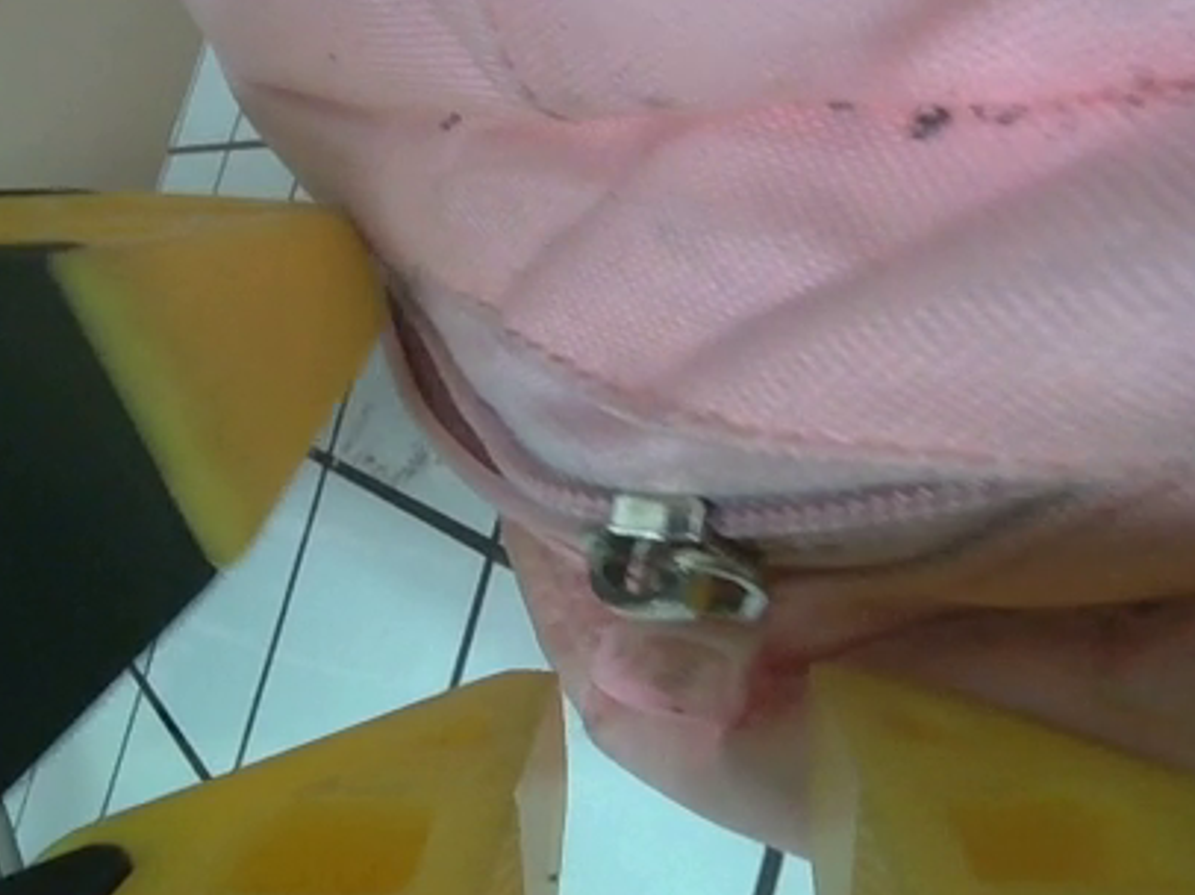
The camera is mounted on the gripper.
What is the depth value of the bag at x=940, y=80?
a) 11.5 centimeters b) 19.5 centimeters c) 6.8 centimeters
c
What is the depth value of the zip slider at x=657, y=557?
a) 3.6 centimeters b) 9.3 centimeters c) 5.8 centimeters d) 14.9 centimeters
b
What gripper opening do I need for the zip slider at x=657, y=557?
1.4 centimeters
